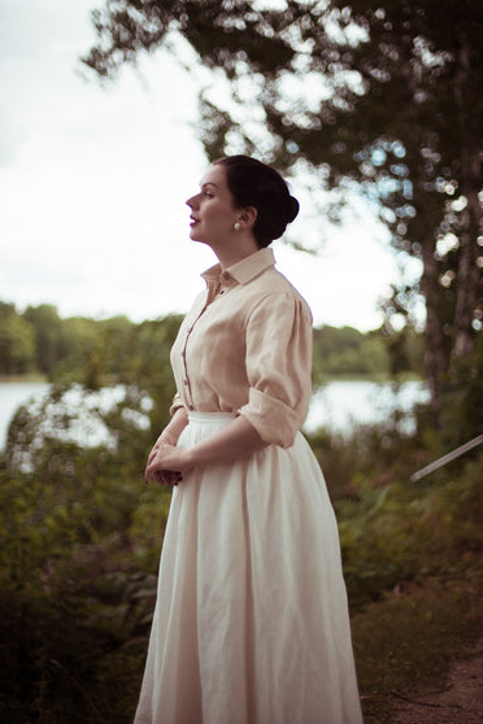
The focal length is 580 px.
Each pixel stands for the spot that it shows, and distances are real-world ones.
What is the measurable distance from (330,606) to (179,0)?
4.53 meters

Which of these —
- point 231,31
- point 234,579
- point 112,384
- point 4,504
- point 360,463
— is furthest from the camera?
point 360,463

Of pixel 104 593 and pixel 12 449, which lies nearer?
pixel 104 593

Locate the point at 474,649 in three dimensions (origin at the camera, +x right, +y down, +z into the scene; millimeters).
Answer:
(1280, 1579, 3247)

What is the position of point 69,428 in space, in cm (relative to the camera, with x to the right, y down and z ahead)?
(-166, 64, 564)

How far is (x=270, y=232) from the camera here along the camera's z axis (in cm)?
192

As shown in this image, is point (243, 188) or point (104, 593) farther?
point (104, 593)

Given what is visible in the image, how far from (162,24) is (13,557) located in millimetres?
4181

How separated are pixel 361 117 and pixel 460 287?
7.95 ft

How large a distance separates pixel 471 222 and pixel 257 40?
3444 millimetres

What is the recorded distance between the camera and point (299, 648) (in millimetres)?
1677

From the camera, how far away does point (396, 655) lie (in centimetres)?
319

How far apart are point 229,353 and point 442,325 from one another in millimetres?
6821

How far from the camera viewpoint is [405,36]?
469cm

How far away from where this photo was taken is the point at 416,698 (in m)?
2.79

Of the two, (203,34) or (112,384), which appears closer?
(203,34)

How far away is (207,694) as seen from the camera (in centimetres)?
170

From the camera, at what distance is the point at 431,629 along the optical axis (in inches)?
135

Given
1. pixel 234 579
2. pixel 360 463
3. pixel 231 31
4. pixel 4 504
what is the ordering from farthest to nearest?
pixel 360 463 > pixel 231 31 > pixel 4 504 > pixel 234 579

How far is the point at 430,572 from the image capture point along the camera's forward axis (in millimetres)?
4321

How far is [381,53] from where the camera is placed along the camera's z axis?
619 centimetres

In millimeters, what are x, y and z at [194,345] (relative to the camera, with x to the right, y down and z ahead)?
(-147, -51, 1817)

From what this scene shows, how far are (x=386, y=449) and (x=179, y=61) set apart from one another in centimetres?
572
